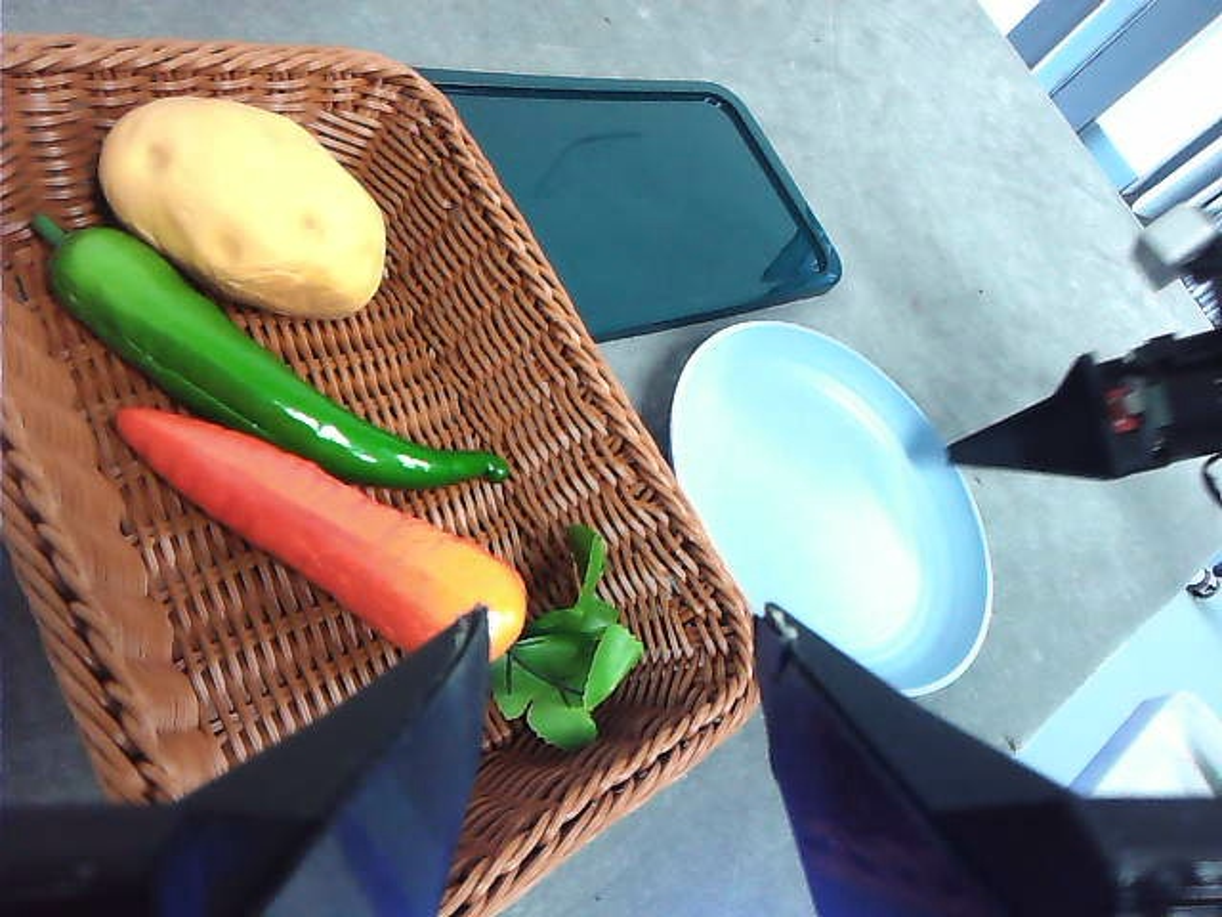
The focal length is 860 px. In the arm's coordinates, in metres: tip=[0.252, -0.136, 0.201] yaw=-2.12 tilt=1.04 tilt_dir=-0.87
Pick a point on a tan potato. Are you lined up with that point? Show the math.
Tan potato: pixel (222, 182)
Where the gripper would land if lowered vertically: (335, 878)
Offset right in the image: about -0.087 m
Offset up in the image: about 0.190 m
Image right, in the arm's axes = (cos(yaw), sin(yaw)) = (cos(-2.12), sin(-2.12)) = (-0.522, -0.853)
Image up, in the arm's axes = (-sin(yaw), cos(yaw)) = (0.853, -0.522)
Move = offset right * image right + offset up * image up = -0.087 * (-0.522, -0.853) + 0.190 * (0.853, -0.522) = (0.207, -0.025) m
Goal = tip + move = (0.252, -0.136) + (0.207, -0.025) = (0.459, -0.161) m
Distance to move = sqrt(0.207^2 + (-0.025)^2) = 0.209 m
Lined up (within 0.02 m)? 0.209 >= 0.02, so no
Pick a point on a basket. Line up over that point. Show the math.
Basket: pixel (193, 650)
Where the gripper would land if lowered vertically: (335, 878)
Offset right in the image: about -0.056 m
Offset up in the image: about 0.057 m
Image right, in the arm's axes = (cos(yaw), sin(yaw)) = (cos(-2.12), sin(-2.12)) = (-0.522, -0.853)
Image up, in the arm's axes = (-sin(yaw), cos(yaw)) = (0.853, -0.522)
Move = offset right * image right + offset up * image up = -0.056 * (-0.522, -0.853) + 0.057 * (0.853, -0.522) = (0.078, 0.018) m
Goal = tip + move = (0.252, -0.136) + (0.078, 0.018) = (0.330, -0.118) m
Distance to move = sqrt(0.078^2 + 0.018^2) = 0.080 m
Already lined up (within 0.02 m)? 0.080 >= 0.02, so no
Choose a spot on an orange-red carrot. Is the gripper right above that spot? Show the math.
Orange-red carrot: pixel (405, 574)
Where the gripper would land if lowered vertically: (335, 878)
Offset right in the image: about -0.005 m (measured parallel to the ground, though from here the point appears right of the landing spot)
Offset up in the image: about 0.077 m
Image right, in the arm's axes = (cos(yaw), sin(yaw)) = (cos(-2.12), sin(-2.12)) = (-0.522, -0.853)
Image up, in the arm's axes = (-sin(yaw), cos(yaw)) = (0.853, -0.522)
Move = offset right * image right + offset up * image up = -0.005 * (-0.522, -0.853) + 0.077 * (0.853, -0.522) = (0.068, -0.036) m
Goal = tip + move = (0.252, -0.136) + (0.068, -0.036) = (0.320, -0.172) m
Distance to move = sqrt(0.068^2 + (-0.036)^2) = 0.077 m
Lined up (within 0.02 m)? 0.077 >= 0.02, so no
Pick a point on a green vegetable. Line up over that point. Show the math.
Green vegetable: pixel (111, 281)
Where the gripper would land if lowered vertically: (335, 878)
Offset right in the image: about -0.109 m
Offset up in the image: about 0.159 m
Image right, in the arm's axes = (cos(yaw), sin(yaw)) = (cos(-2.12), sin(-2.12)) = (-0.522, -0.853)
Image up, in the arm's axes = (-sin(yaw), cos(yaw)) = (0.853, -0.522)
Move = offset right * image right + offset up * image up = -0.109 * (-0.522, -0.853) + 0.159 * (0.853, -0.522) = (0.193, 0.010) m
Goal = tip + move = (0.252, -0.136) + (0.193, 0.010) = (0.445, -0.126) m
Distance to move = sqrt(0.193^2 + 0.010^2) = 0.193 m
Already lined up (within 0.02 m)? 0.193 >= 0.02, so no
